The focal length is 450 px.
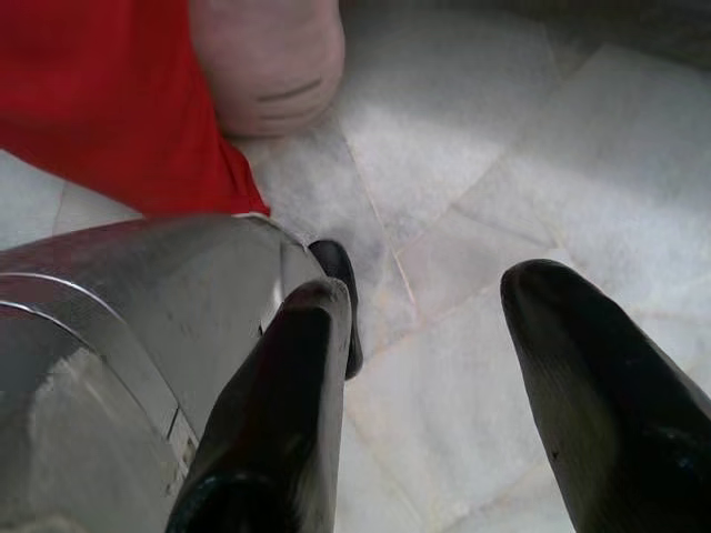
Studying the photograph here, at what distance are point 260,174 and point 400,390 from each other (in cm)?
35.1

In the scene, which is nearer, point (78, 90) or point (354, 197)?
point (78, 90)

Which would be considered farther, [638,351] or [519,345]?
[519,345]

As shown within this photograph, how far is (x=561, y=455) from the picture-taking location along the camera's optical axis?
7.3 centimetres

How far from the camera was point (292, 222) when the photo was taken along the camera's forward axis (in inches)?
23.76

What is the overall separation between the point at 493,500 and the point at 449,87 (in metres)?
0.58

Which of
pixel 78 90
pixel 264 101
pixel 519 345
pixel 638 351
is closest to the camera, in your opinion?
pixel 638 351

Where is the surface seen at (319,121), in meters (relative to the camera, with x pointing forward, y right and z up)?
(0.581, -0.043, 0.179)

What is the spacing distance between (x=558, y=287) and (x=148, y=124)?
1.203 ft

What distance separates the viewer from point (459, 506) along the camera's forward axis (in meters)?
0.64

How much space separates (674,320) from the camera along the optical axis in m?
0.57

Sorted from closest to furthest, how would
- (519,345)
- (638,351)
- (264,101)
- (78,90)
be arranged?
1. (638,351)
2. (519,345)
3. (78,90)
4. (264,101)

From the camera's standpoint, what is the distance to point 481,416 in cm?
60.7

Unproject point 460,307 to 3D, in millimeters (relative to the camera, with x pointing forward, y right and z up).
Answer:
(596, 144, -64)

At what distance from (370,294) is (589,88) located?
37.9 cm

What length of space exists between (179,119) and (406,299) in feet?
1.16

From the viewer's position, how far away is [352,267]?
0.61 m

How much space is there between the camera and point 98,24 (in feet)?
0.87

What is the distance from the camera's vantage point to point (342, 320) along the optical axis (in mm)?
80

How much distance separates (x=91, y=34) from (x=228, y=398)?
29.1cm

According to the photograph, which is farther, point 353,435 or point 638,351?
point 353,435

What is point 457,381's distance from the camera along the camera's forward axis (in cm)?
60.6

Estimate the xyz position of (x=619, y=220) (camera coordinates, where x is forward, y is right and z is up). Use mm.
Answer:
(565, 340, 49)
